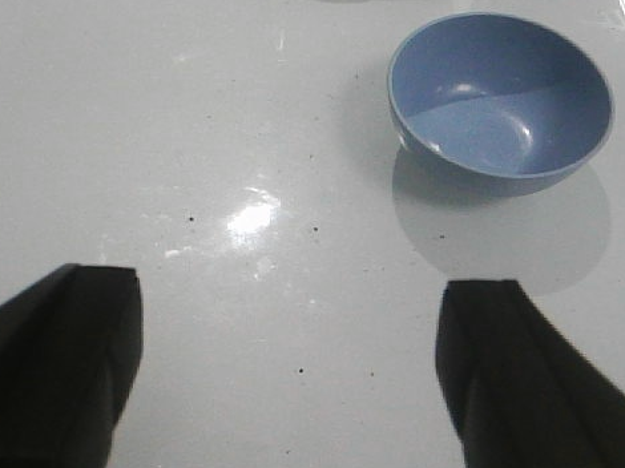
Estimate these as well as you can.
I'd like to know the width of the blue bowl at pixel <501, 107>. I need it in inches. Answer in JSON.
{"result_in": 5}
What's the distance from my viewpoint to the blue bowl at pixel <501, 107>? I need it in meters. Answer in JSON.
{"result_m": 0.45}
